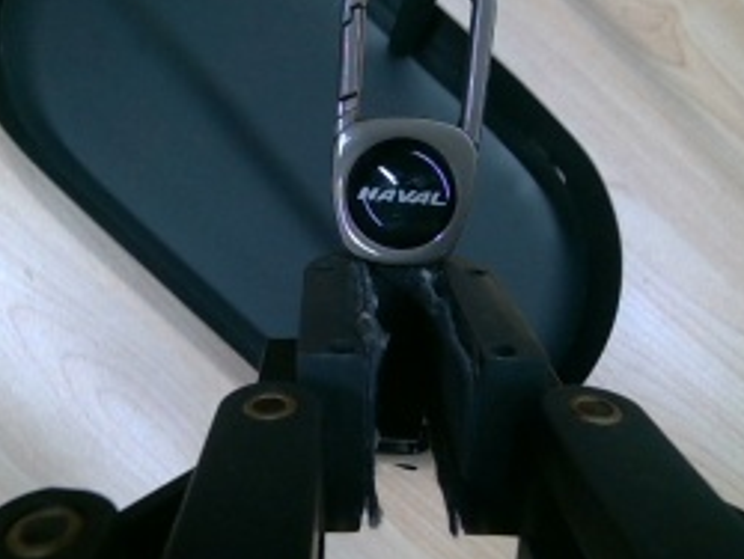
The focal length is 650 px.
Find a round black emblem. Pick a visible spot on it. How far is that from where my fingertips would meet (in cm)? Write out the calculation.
Where the fingertips would meet: at (392, 322), depth: about 11.2 cm
Round black emblem: at (400, 188), depth: about 9.4 cm
Forward = object depth - fingertip depth = 9.4 - 11.2 = -1.8 cm
Right of the fingertips: about 0.0 cm
Down from the fingertips: about -2.0 cm
Straight-line distance = sqrt(forward^2 + right^2 + down^2) = sqrt((-1.8)^2 + 0.0^2 + (-2.0)^2) = 2.7 cm
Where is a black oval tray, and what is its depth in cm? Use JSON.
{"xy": [150, 37], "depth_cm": 27.6}
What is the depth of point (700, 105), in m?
0.295
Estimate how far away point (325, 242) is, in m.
0.279
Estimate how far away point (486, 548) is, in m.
0.283
